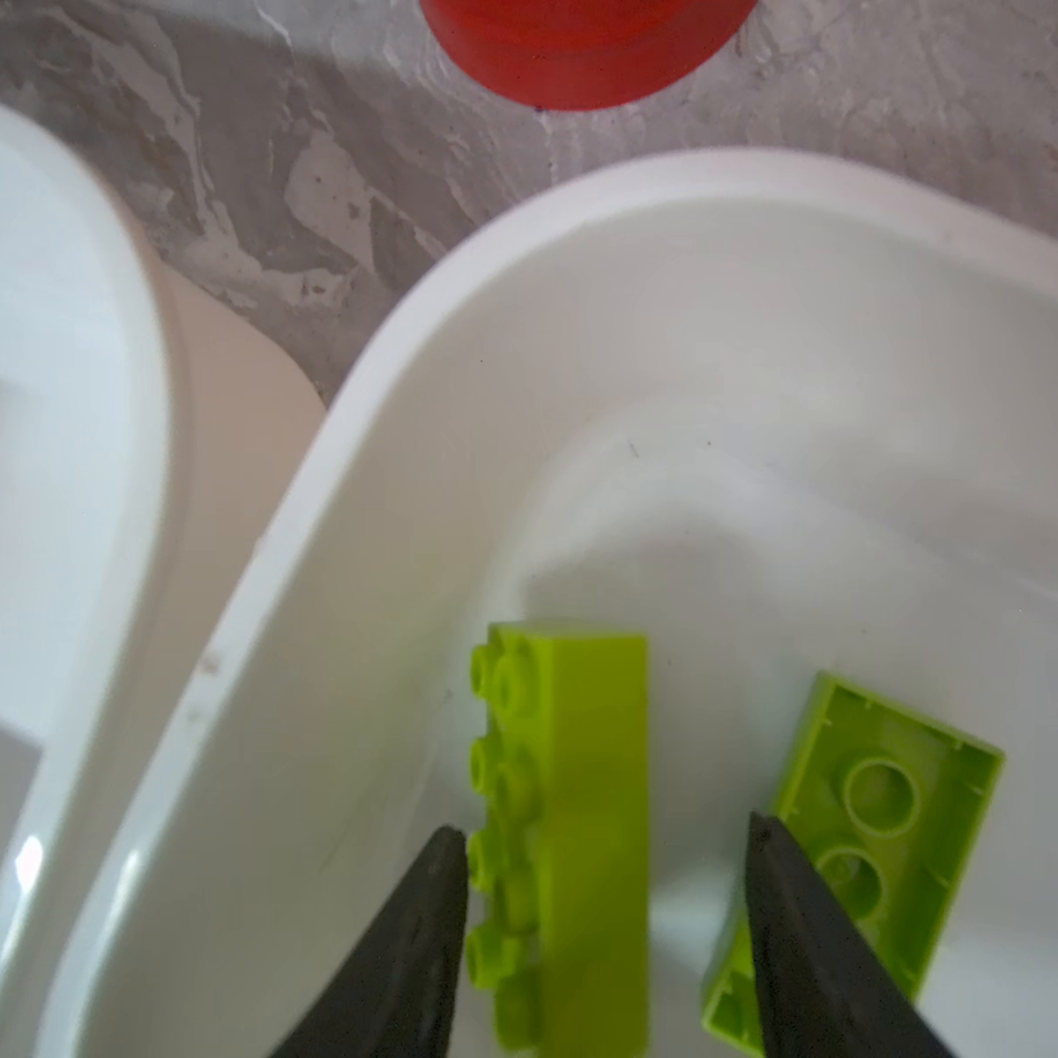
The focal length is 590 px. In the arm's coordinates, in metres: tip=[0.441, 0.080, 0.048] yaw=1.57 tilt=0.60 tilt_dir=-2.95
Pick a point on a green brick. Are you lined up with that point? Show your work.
Green brick: pixel (589, 733)
Spot straight below the gripper: (614, 850)
Offset right in the image ≈ -0.004 m
Offset up in the image ≈ 0.018 m
Image right, in the arm's axes = (cos(yaw), sin(yaw)) = (cos(1.57), sin(1.57)) = (0.001, 1.000)
Image up, in the arm's axes = (-sin(yaw), cos(yaw)) = (-1.000, 0.001)
Move = offset right × image right + offset up × image up = -0.004 × (0.001, 1.000) + 0.018 × (-1.000, 0.001) = (-0.018, -0.004) m
New position = tip + move = (0.441, 0.080) + (-0.018, -0.004) = (0.423, 0.076) m
Distance to move = √((-0.018)² + (-0.004)²) = 0.018 m
Lined up (within 0.02 m)? 0.018 < 0.02, so yes
